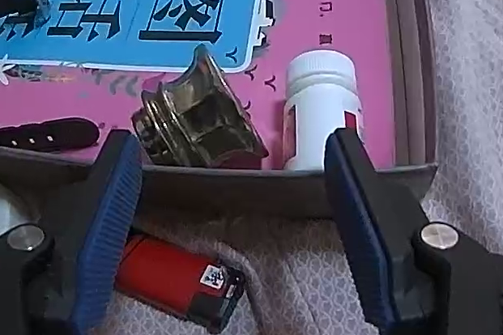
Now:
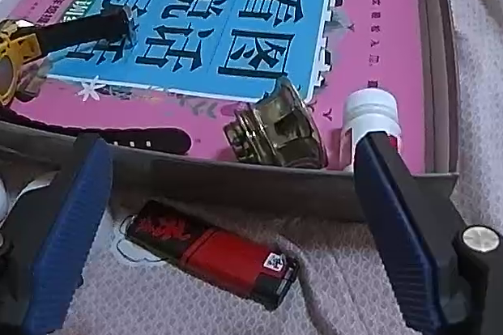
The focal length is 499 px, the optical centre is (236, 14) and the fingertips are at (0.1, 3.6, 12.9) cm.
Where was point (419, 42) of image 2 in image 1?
out of view
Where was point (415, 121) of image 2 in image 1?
[380, 87]
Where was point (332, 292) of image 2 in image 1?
[286, 310]
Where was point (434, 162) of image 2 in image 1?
[406, 138]
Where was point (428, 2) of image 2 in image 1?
out of view
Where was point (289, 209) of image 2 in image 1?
[228, 208]
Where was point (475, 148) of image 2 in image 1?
[459, 116]
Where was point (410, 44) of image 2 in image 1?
out of view
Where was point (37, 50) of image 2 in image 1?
out of view
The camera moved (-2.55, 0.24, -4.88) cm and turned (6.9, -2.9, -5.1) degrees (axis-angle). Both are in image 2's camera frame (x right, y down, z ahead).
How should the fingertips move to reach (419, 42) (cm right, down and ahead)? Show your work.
Same point in image 1: out of view, so can't triangulate
Depth ≈ 27.0 cm
Right of the camera ≈ 10.4 cm
Down from the camera ≈ 1.6 cm
Offset = (right, down, depth) − fingertips = (10.4, 1.6, 27.0) − (0.1, 3.6, 12.9) = (10.3, -2.0, 14.1) cm
Between the fingers? no
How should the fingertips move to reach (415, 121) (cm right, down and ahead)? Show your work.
Same point in image 1: (380, 87)
Lens distortion: too large to triangulate
Depth ≈ 22.7 cm
Right of the camera ≈ 8.7 cm
Down from the camera ≈ 5.2 cm
Offset = (right, down, depth) − fingertips = (8.7, 5.2, 22.7) − (0.1, 3.6, 12.9) = (8.6, 1.6, 9.8) cm
Between the fingers? no
